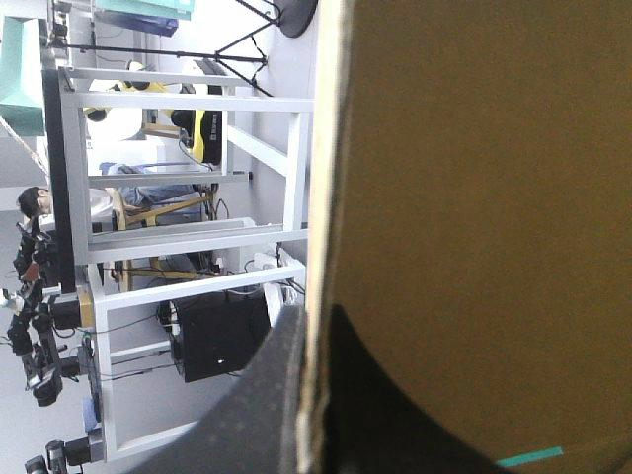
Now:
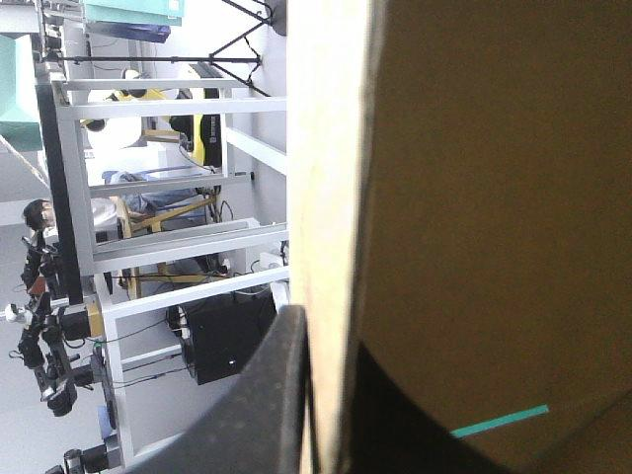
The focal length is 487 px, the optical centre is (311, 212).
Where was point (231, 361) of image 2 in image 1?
[220, 361]
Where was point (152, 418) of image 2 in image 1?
[137, 412]
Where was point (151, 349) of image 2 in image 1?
[140, 343]
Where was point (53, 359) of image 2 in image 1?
[41, 348]
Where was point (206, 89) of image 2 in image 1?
[210, 86]
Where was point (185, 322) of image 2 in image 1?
[176, 318]
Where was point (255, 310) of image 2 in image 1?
[246, 310]
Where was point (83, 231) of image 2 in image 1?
[80, 220]
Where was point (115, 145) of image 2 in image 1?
[113, 137]
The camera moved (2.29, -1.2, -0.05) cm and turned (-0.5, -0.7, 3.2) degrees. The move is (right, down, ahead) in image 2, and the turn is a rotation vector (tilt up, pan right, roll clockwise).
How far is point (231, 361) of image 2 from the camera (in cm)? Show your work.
In image 1: (220, 361)
Lens distortion: small
Corrected for the turn = (220, 361) rotated by (0.5, 0.7, -3.2) degrees = (235, 361)
Shift in x = 235 − 231 = 4 px, too small to triangulate
Depth by eye ≈ 273.1 cm
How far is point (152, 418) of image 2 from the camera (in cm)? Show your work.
In image 1: (137, 412)
Lens distortion: small
Corrected for the turn = (137, 412) rotated by (0.5, 0.7, -3.2) degrees = (155, 415)
Shift in x = 155 − 152 = 3 px, too small to triangulate
Depth by eye ≈ 293.1 cm
